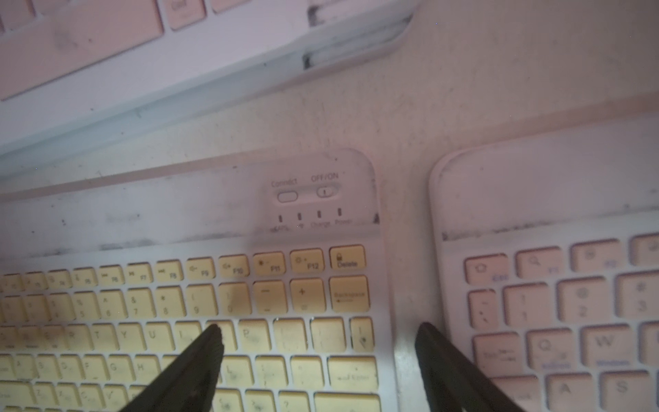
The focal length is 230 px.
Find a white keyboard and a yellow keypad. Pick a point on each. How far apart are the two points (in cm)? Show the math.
White keyboard: pixel (140, 256), depth ≈ 11.4 cm
Yellow keypad: pixel (268, 262), depth ≈ 10.2 cm
Gap in the image plane ≈ 6.6 cm
Depth gap = 11.4 - 10.2 = 1.2 cm
Total distance = √(gap in the image plane² + depth gap²) = √(6.6² + 1.2²) = 6.7 cm
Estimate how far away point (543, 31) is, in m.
0.076
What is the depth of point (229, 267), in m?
0.106
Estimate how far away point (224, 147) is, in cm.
10.0
